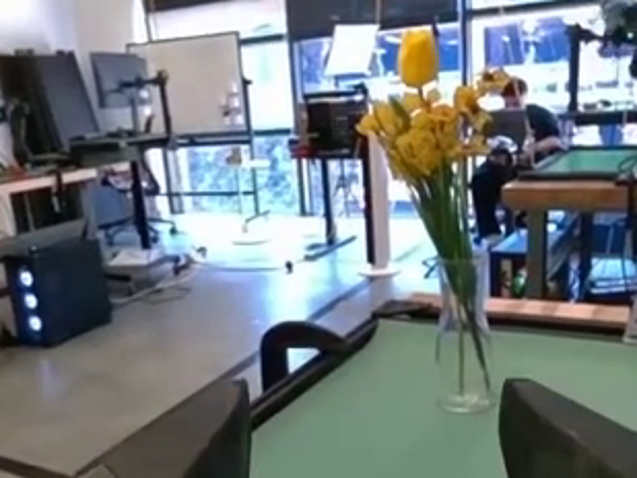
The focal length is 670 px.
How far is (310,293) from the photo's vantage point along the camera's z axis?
3911 millimetres

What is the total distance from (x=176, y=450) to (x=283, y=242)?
4805mm

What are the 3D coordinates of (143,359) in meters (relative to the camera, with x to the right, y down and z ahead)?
(-0.826, 0.570, 3.100)

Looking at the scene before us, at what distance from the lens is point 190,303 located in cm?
388.6

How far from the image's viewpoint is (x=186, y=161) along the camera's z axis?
5.320m

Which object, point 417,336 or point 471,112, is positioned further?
point 417,336

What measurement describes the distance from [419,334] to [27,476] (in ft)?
6.035

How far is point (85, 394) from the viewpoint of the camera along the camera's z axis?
2768 millimetres

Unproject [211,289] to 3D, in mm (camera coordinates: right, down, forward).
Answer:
(-667, 319, 4135)

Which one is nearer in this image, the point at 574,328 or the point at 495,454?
the point at 495,454

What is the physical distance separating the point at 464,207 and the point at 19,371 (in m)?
2.998

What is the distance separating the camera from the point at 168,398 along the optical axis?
2.663 metres

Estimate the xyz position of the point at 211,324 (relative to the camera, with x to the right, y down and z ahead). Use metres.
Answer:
(-0.571, 0.459, 3.525)

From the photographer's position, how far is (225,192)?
16.978ft

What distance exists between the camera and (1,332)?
353.1 cm

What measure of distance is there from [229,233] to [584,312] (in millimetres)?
4420

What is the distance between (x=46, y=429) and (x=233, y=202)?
9.646 feet

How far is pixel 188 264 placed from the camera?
461.7cm

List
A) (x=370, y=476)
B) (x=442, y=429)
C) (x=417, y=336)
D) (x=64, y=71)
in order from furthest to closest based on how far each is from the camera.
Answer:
1. (x=64, y=71)
2. (x=417, y=336)
3. (x=442, y=429)
4. (x=370, y=476)

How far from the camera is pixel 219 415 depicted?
0.088 meters

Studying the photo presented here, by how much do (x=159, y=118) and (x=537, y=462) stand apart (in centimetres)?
442.8

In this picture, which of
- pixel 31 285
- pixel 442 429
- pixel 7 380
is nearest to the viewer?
pixel 442 429

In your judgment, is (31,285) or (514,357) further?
(31,285)
